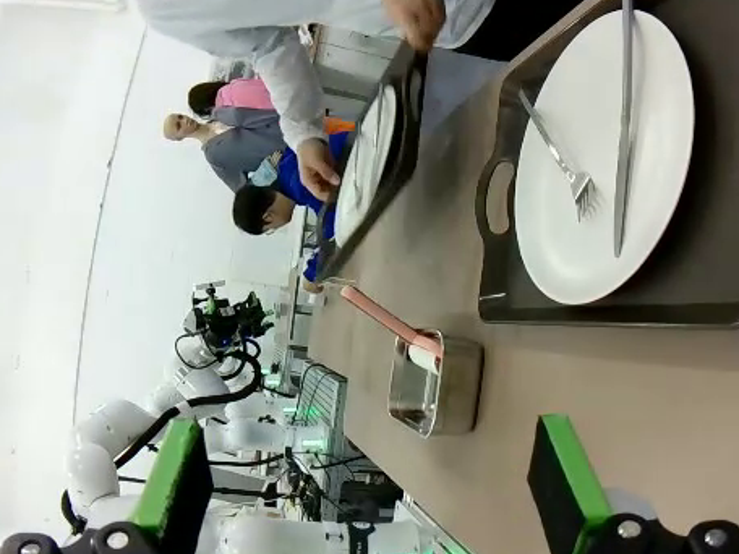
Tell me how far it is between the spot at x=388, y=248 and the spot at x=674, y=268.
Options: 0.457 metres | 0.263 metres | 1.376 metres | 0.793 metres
0.793 metres
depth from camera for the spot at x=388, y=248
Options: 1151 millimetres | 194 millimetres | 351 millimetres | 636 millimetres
1151 millimetres
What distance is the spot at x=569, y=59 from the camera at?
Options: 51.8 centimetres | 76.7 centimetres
51.8 centimetres
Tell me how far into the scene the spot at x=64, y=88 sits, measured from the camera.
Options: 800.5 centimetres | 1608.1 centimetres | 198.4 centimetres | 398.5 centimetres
398.5 centimetres
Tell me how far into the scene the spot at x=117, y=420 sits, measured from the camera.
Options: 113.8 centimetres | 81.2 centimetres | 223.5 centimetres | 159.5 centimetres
113.8 centimetres
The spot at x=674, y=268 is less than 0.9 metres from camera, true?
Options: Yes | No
Yes
